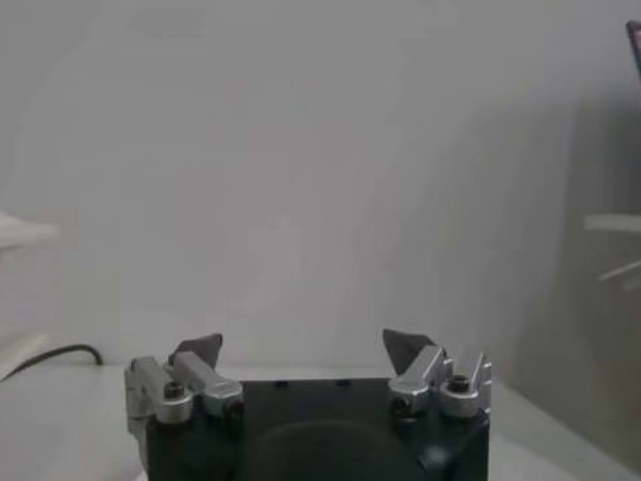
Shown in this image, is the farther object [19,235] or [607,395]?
[607,395]

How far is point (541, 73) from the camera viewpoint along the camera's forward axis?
639 millimetres

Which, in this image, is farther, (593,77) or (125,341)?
(593,77)

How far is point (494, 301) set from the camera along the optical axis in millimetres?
644

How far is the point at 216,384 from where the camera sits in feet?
0.495

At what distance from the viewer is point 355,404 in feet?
0.503

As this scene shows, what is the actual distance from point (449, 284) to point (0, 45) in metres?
0.645

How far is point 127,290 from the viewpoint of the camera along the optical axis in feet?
1.753

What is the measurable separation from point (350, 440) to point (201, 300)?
45.6 centimetres

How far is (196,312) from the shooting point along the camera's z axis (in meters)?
0.553

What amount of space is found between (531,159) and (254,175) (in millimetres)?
397

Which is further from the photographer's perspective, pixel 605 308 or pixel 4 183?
pixel 605 308

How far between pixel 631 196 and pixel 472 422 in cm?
68.9

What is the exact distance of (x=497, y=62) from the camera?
622 millimetres

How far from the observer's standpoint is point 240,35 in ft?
1.790

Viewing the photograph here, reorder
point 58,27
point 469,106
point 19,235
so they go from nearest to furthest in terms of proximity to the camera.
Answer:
point 19,235 < point 58,27 < point 469,106

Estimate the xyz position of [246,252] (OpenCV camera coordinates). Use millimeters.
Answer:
(-96, 16, 564)

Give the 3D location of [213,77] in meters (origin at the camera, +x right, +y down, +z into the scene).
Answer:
(-0.135, -0.204, 0.543)

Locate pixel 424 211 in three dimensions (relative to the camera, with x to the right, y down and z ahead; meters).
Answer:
(0.143, -0.040, 0.615)

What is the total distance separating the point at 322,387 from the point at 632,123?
729 mm

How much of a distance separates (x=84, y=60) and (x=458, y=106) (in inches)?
19.22

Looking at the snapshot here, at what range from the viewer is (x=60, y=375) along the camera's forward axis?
0.475m

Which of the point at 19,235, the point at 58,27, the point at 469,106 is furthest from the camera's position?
the point at 469,106
